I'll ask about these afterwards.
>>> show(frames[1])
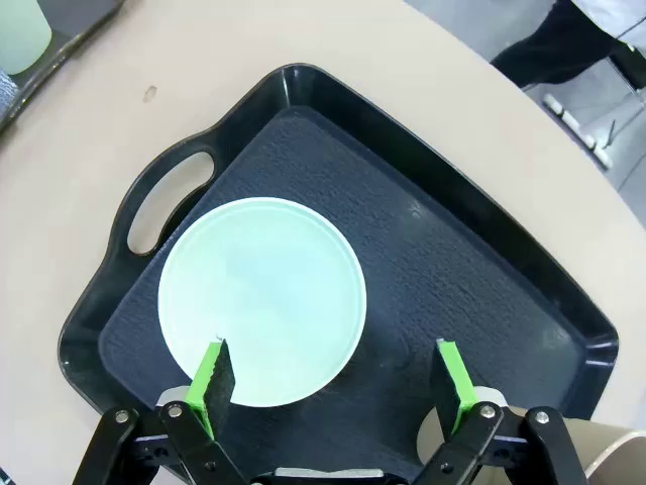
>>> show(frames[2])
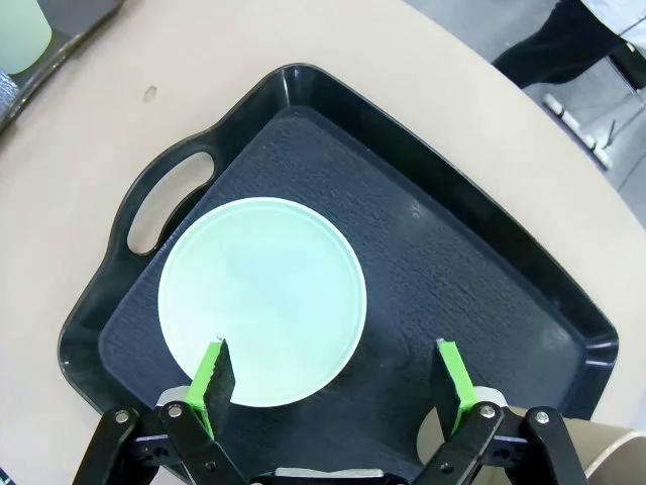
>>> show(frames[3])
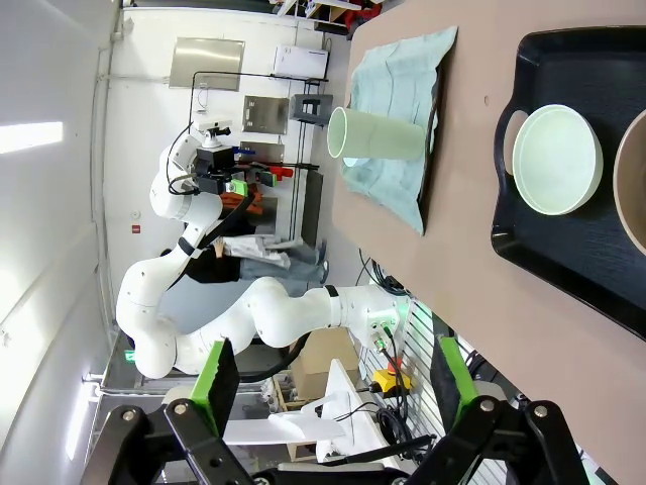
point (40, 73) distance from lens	2.19m.
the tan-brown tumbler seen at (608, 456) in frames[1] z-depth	0.10m.
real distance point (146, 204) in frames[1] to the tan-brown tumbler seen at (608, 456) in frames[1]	0.30m.
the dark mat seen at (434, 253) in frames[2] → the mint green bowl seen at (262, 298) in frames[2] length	0.13m.
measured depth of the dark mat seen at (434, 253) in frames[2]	0.26m.
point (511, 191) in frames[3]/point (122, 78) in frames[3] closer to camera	Point (511, 191) in frames[3].
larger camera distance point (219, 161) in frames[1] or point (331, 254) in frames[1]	Point (219, 161) in frames[1].
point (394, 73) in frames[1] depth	0.29m.
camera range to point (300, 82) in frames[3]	3.94m.
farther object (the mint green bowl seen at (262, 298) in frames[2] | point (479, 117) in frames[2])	Point (479, 117) in frames[2].
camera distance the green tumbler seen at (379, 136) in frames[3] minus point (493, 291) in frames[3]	0.11m.
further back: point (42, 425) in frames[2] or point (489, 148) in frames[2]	Point (489, 148) in frames[2].
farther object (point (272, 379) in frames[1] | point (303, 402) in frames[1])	Point (303, 402) in frames[1].
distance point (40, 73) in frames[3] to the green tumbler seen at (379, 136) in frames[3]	3.32m.
